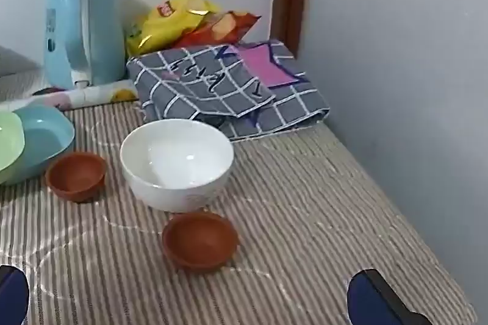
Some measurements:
| the white bowl @ (x=175, y=163) real width | 12cm |
| the white bowl @ (x=175, y=163) distance to camera | 45cm |
| camera depth of the blue plate @ (x=50, y=133) | 51cm |
